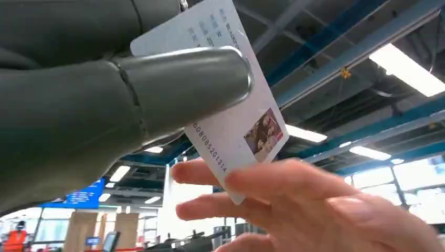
sensor-to-pixel column 357, row 57 distance: 2.07 m.
